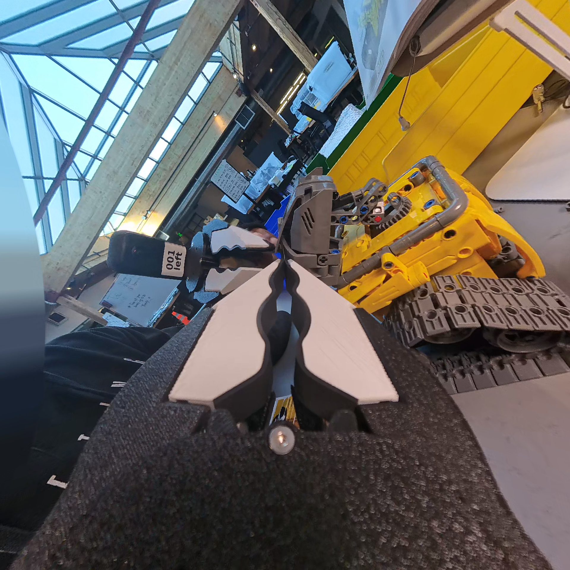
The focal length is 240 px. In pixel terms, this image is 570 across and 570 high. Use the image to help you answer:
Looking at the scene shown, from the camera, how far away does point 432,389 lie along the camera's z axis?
0.217 feet

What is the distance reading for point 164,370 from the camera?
0.071 meters

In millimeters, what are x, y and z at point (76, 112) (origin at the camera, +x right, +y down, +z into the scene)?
(-4341, -3600, 4978)

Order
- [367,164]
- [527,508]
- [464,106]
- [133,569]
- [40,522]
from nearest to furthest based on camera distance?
[133,569], [527,508], [40,522], [464,106], [367,164]

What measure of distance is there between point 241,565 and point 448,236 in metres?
0.152

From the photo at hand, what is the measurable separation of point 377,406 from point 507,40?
0.429 meters

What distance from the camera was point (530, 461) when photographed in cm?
13.0

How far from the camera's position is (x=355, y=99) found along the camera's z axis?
336.8 centimetres

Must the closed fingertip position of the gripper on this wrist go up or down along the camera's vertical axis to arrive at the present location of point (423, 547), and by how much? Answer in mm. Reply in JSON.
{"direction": "down", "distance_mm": 57}

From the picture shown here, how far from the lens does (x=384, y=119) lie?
0.457 metres

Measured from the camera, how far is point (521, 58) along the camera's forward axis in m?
0.278

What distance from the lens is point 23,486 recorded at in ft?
0.691

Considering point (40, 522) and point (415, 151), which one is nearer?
point (40, 522)

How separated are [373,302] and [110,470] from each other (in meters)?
0.144

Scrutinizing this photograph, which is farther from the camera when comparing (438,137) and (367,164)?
(367,164)

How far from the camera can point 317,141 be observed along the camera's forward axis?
160.94 inches

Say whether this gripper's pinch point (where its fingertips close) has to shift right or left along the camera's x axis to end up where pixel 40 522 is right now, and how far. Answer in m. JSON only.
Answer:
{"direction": "left", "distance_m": 0.206}

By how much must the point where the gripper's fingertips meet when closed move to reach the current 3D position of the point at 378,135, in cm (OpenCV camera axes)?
(18.0, -27.5, 31.0)

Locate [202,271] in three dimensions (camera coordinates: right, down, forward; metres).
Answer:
(-0.094, -0.015, 0.274)

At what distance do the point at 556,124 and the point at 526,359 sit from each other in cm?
25.3

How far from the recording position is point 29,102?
4.486 meters

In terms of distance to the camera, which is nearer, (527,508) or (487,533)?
(487,533)

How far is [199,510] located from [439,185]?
175 millimetres

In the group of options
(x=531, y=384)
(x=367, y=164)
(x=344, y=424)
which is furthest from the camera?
(x=367, y=164)

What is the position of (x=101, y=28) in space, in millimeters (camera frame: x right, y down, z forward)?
(-3388, -4756, 4427)

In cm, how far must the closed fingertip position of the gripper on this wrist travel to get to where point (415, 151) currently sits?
25.0

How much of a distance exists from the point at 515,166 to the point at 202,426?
36.0cm
